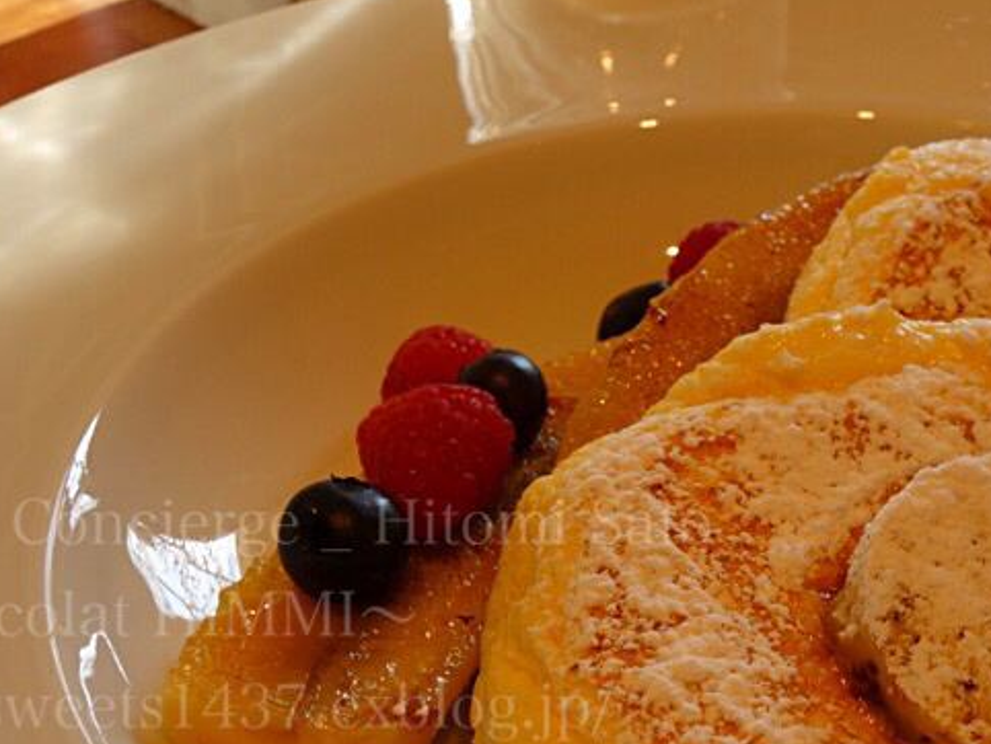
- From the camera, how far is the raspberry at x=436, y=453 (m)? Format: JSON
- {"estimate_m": 0.257}
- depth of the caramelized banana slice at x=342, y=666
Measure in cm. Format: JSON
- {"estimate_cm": 24.4}
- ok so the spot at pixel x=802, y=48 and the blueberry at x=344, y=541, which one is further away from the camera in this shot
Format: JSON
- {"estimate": "spot at pixel x=802, y=48"}
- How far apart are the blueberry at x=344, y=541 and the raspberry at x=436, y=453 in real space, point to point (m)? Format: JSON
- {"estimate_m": 0.019}
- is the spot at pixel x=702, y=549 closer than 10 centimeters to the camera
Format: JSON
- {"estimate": false}
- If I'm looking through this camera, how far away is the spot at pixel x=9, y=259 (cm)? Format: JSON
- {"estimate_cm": 26.5}
